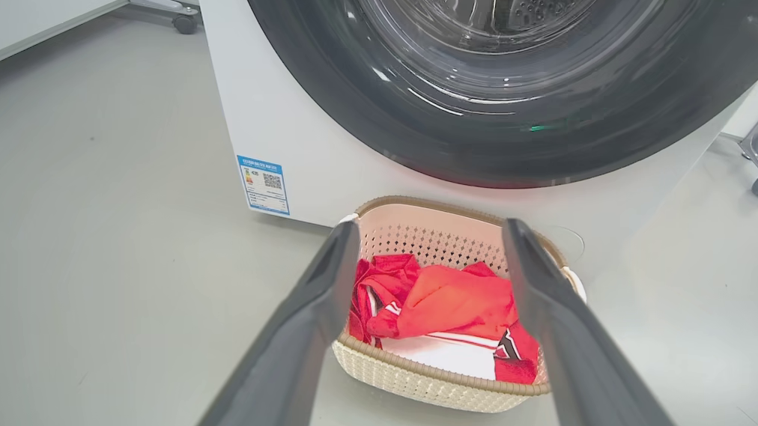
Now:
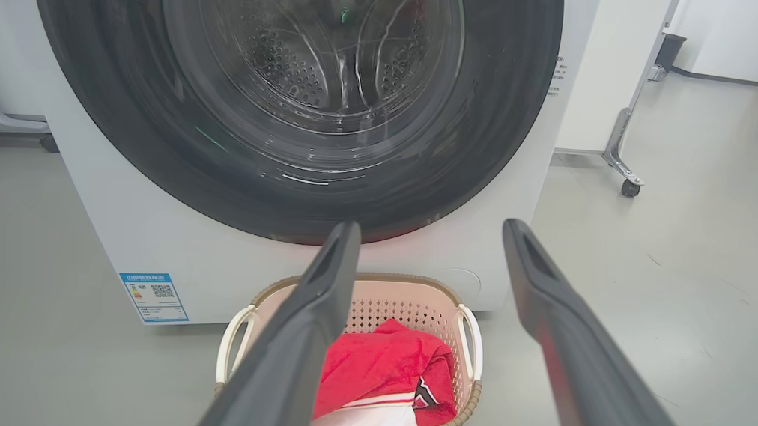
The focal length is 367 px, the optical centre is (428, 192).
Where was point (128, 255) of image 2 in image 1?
[249, 140]
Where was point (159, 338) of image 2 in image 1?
[261, 225]
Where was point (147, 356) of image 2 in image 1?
[250, 239]
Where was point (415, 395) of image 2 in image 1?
[498, 344]
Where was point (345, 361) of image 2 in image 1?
[437, 292]
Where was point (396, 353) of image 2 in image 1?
[486, 298]
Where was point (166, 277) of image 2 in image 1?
[278, 169]
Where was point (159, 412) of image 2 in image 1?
[255, 291]
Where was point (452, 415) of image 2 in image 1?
[532, 376]
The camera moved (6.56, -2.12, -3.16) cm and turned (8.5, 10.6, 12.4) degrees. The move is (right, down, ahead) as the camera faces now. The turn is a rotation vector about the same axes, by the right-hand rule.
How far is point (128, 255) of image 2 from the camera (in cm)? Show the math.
Same point in image 1: (249, 140)
Lens distortion: too large to triangulate
Depth: about 45.4 cm
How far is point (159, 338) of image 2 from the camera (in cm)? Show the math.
Same point in image 1: (261, 225)
Lens distortion: too large to triangulate
Depth: about 50.7 cm
